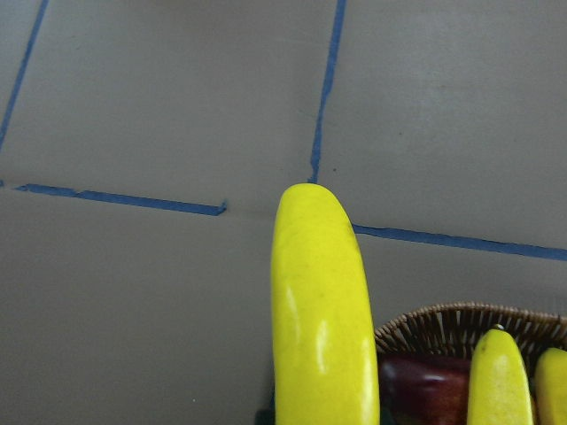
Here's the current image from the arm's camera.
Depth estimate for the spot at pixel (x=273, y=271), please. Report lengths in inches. 6.9 in
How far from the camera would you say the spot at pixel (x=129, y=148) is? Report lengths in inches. 18.3 in
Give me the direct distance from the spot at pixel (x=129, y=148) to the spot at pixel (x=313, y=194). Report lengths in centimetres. 33.6 cm
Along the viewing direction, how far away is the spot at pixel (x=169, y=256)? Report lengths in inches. 16.7 in
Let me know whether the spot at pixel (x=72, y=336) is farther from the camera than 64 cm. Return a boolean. False
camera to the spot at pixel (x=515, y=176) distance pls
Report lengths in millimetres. 374 mm
